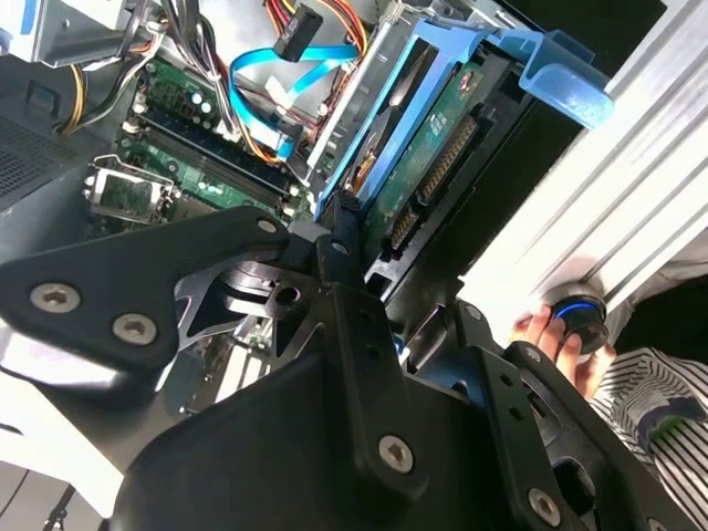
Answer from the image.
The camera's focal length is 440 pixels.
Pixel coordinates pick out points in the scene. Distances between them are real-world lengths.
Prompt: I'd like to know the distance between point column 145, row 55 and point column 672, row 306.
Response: 85.0 cm

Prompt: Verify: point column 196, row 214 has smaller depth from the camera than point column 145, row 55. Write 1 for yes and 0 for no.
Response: 0

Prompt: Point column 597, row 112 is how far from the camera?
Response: 9.9 cm

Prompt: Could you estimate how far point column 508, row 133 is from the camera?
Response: 10.8 cm

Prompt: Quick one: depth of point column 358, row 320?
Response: 8.7 cm

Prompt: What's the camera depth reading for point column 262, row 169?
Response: 37.6 cm

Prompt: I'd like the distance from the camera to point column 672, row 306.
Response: 74.3 cm

